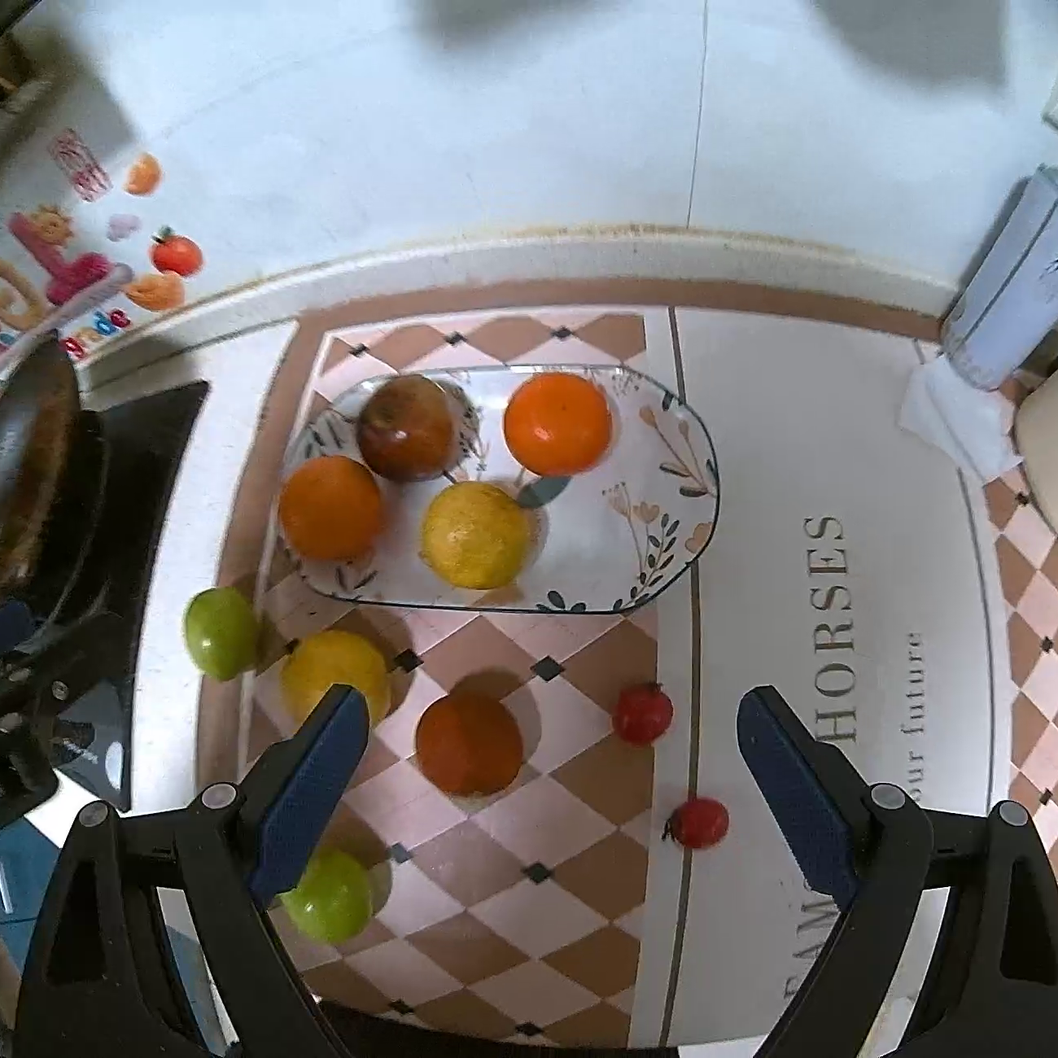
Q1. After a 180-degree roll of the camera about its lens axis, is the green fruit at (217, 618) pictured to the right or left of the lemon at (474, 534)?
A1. right

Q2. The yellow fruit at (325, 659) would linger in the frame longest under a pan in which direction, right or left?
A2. left

